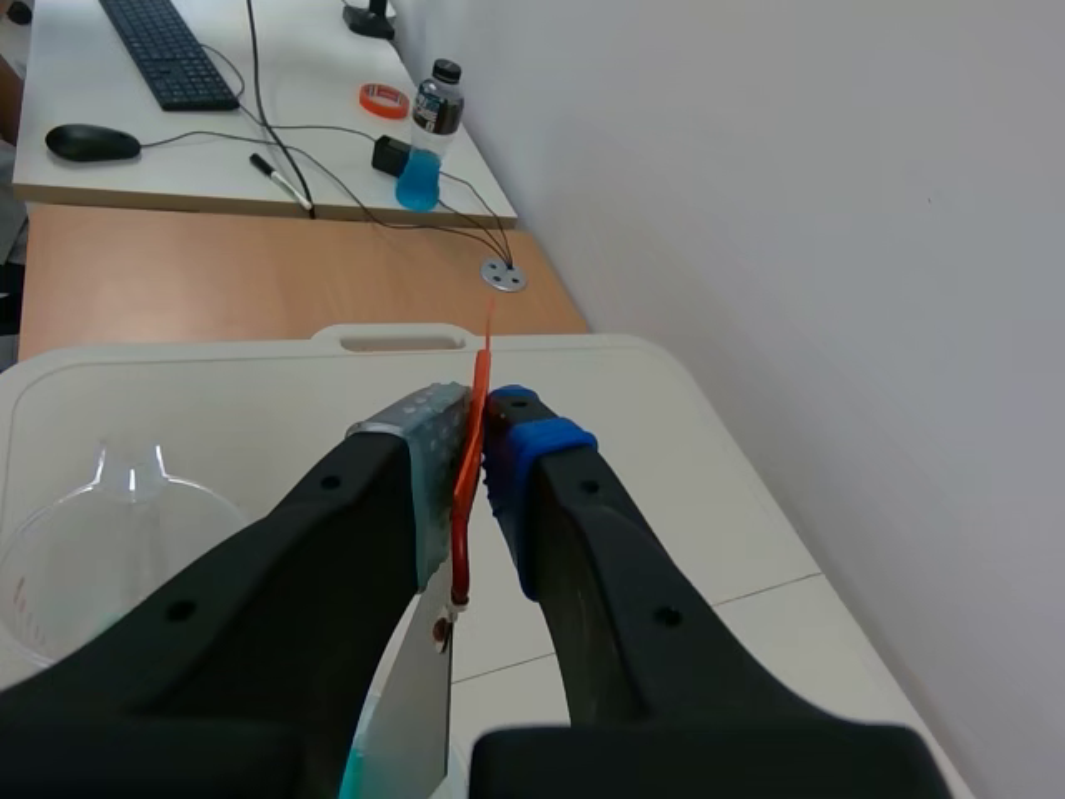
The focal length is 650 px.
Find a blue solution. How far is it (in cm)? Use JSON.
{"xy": [420, 182], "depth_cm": 101.6}
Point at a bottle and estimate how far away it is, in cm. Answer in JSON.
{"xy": [438, 107], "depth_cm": 91.7}
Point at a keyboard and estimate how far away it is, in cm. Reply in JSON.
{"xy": [183, 79], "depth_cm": 102.5}
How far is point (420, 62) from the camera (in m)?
1.475
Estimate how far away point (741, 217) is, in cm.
73.0
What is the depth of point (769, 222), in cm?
69.6
